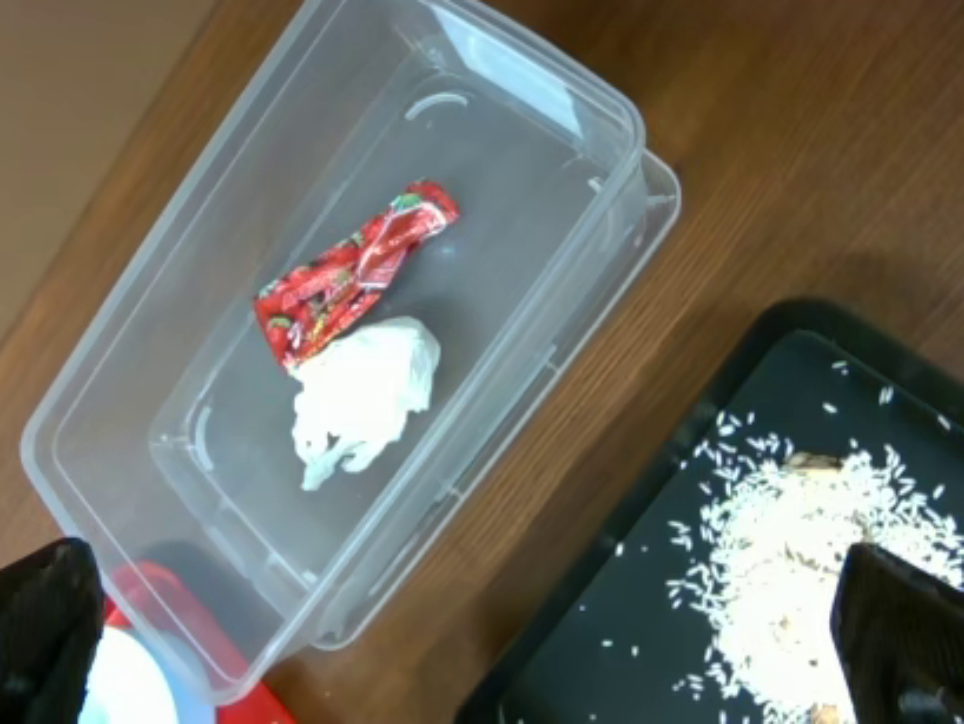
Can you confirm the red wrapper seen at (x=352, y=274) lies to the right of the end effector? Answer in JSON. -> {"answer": false}
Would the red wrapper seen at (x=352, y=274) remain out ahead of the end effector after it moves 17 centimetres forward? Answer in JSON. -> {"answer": true}
